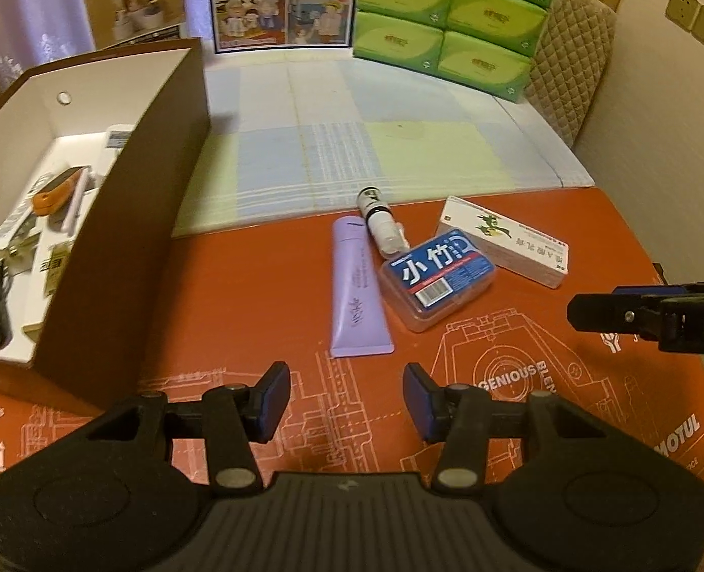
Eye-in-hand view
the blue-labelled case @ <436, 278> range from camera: 27.7 cm.
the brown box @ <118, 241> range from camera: 20.9 cm.
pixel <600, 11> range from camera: 53.5 cm.
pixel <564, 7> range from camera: 53.7 cm.
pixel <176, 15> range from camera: 36.6 cm.
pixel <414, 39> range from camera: 45.7 cm.
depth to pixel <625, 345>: 29.1 cm.
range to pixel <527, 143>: 43.9 cm.
